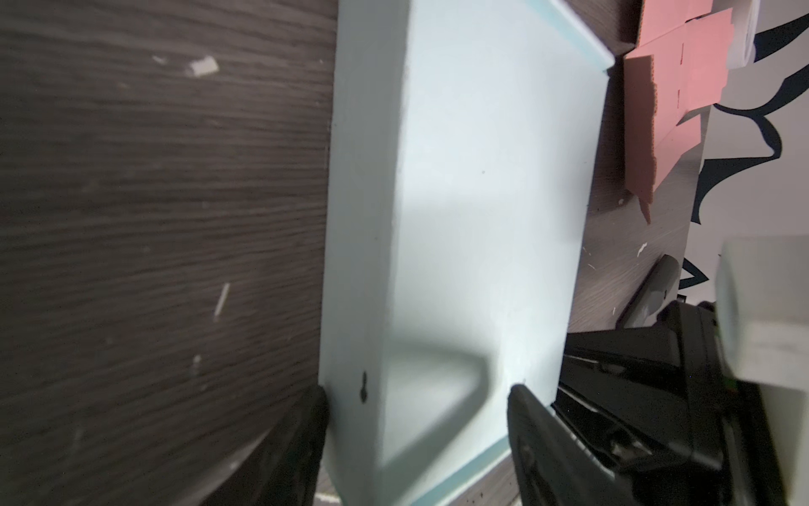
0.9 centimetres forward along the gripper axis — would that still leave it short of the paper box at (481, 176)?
Yes.

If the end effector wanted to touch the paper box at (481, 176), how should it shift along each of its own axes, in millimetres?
20 millimetres to the right / 67 millimetres up / 19 millimetres forward.

